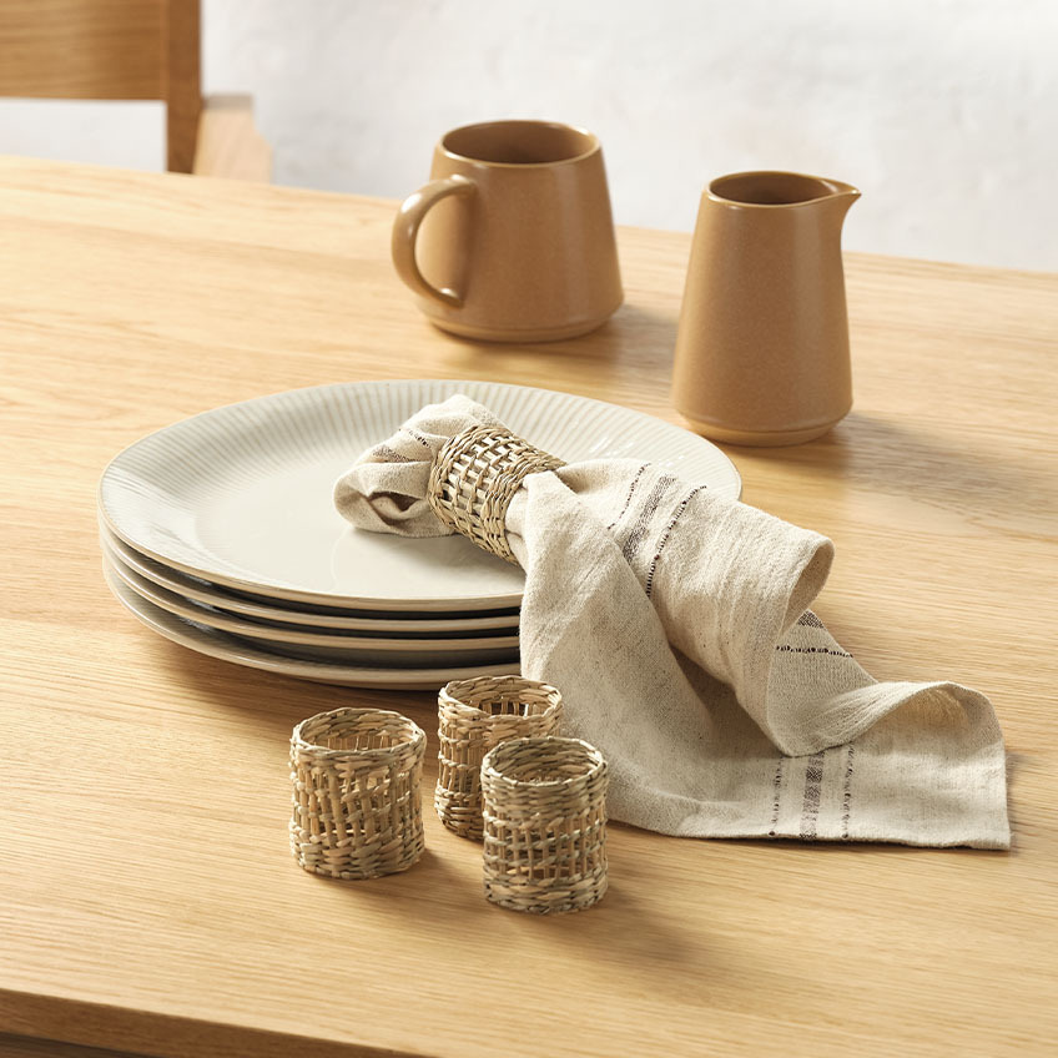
Length of the white ribbed plate near (293,465) (longest side)?
286 mm.
What does the tan ceramic milk jug near (765,310) measure lengthwise?
133 mm.
I need the width of the tan ceramic milk jug near (765,310).
81 mm.
